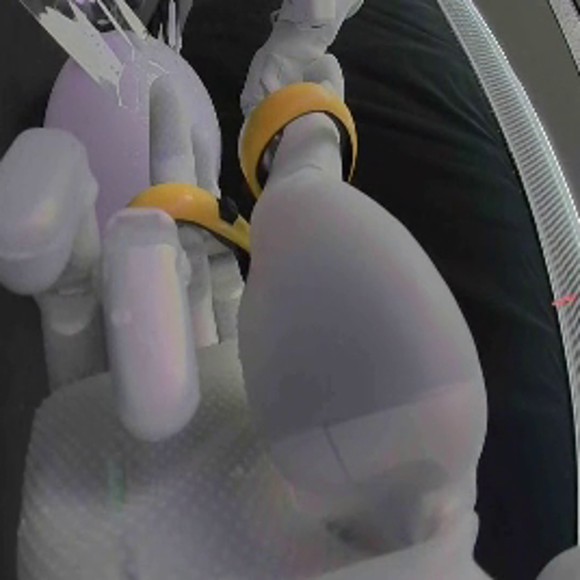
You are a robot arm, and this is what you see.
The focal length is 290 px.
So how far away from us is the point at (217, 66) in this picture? From where the picture was taken, the point at (217, 66) is about 94.2 centimetres away.
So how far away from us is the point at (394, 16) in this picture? From where the picture was taken, the point at (394, 16) is about 134.0 centimetres away.
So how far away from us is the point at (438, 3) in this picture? From where the picture was taken, the point at (438, 3) is about 154.3 centimetres away.
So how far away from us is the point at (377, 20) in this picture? From where the picture was taken, the point at (377, 20) is about 127.8 centimetres away.
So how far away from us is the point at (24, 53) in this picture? From where the picture was taken, the point at (24, 53) is about 12.9 centimetres away.
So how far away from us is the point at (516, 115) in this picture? From where the picture was taken, the point at (516, 115) is about 117.2 centimetres away.
